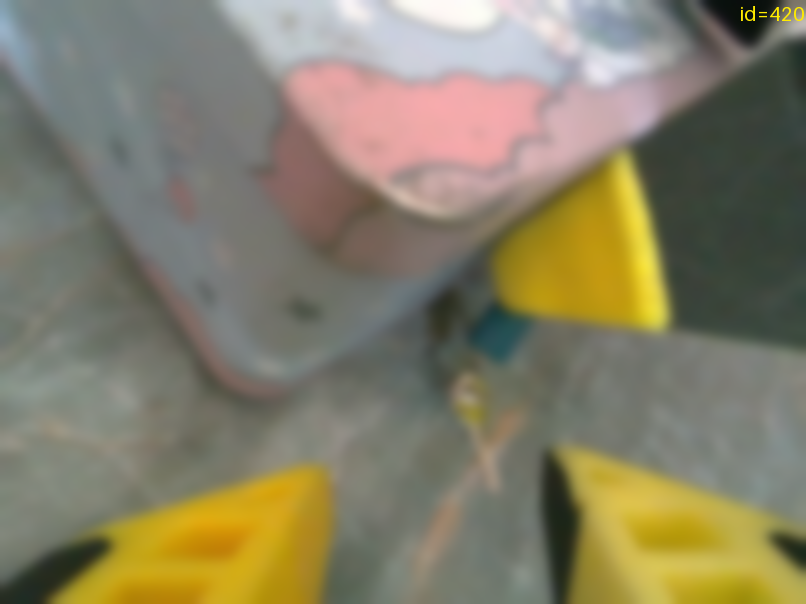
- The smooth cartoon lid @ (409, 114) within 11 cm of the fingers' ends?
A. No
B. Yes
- B
